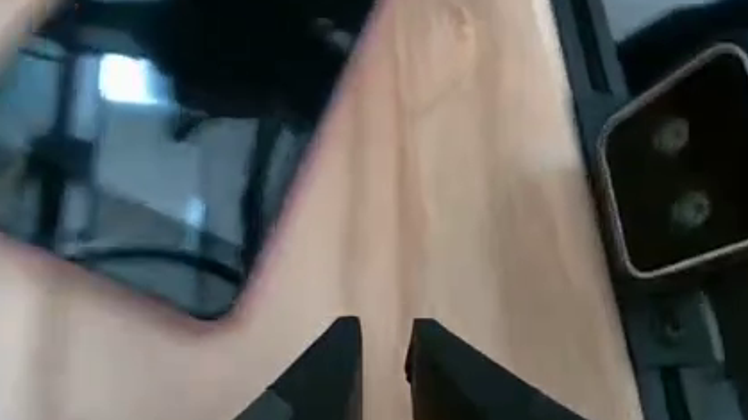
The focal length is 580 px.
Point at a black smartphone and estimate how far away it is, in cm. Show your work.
Location: (124, 156)
Edge pixels: (58, 5), (317, 127)
Size in the image = √((317 − 58)² + (127 − 5)²) = 286 px
Actual size ≈ 6.9 cm
Distance = focal length × actual size / size in the image = 580 × 6.9 / 286 = 14.0 cm
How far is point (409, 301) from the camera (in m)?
0.138
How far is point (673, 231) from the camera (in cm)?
12.7
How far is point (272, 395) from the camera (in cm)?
7.3
